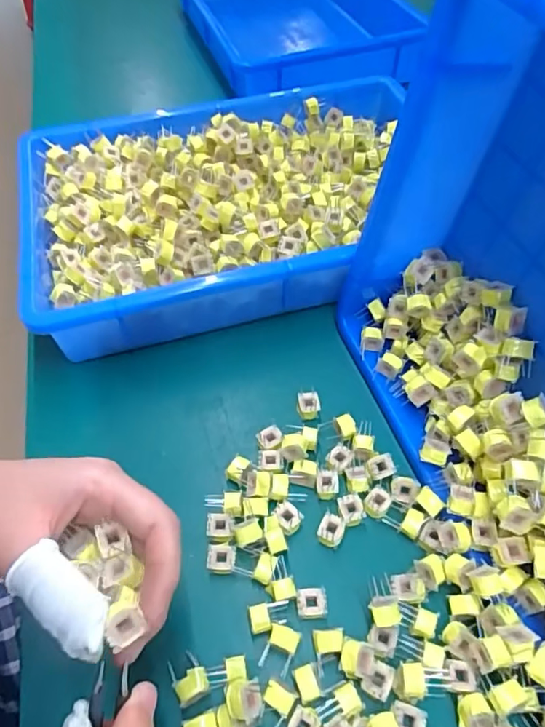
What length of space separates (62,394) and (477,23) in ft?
1.117

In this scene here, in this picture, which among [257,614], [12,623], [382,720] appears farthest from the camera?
[12,623]

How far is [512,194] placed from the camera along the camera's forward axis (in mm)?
306

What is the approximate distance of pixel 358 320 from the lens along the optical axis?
15.57 inches

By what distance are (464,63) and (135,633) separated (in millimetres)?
305

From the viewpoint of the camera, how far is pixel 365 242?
14.53 inches

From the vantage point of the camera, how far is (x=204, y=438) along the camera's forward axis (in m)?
0.359

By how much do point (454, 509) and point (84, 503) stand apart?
20.2cm

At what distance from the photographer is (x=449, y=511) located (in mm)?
303

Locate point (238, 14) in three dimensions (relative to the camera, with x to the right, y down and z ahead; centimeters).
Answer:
(-5.2, -53.3, 80.0)

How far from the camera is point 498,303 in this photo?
1.018 feet

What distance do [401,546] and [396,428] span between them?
0.256ft

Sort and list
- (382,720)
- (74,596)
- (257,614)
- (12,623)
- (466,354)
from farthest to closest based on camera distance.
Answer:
(12,623) > (466,354) > (257,614) > (382,720) > (74,596)

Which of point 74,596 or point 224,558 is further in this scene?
point 224,558

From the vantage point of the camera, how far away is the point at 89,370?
400 millimetres

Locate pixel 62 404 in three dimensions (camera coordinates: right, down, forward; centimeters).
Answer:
(-15.4, 3.0, 38.1)

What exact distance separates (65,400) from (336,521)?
0.214 metres

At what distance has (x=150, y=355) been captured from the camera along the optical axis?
406mm

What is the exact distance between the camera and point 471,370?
1.035ft

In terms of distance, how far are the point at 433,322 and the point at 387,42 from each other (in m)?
0.394

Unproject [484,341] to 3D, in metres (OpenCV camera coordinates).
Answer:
(0.126, -0.013, 0.312)

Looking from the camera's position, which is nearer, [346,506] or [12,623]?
[346,506]

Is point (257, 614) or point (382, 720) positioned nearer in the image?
point (382, 720)
